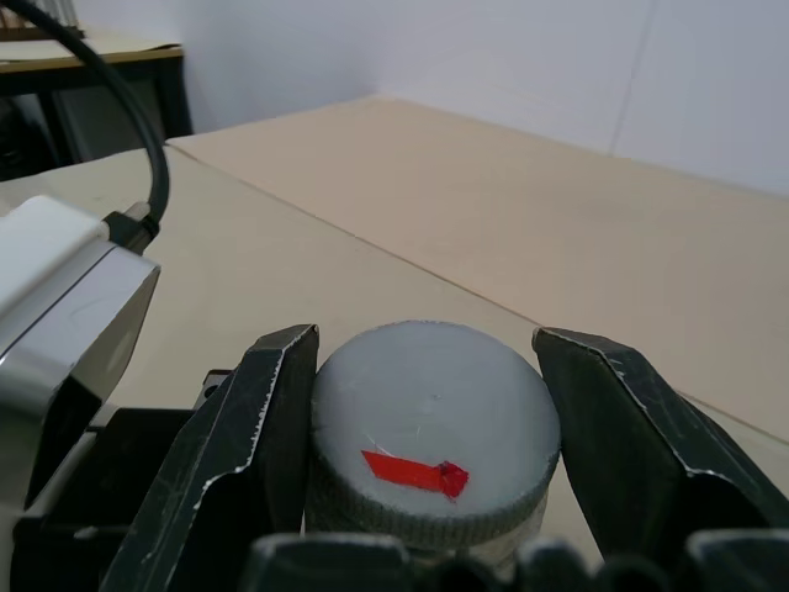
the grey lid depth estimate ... 3 inches
